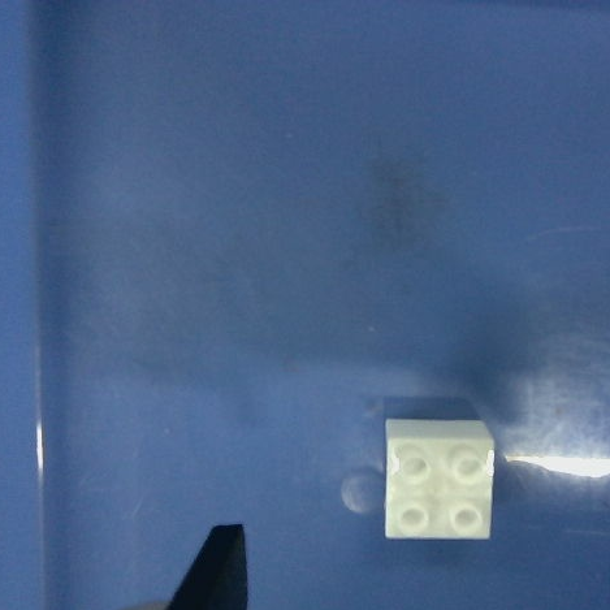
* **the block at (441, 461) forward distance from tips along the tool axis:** 1.1 inches.
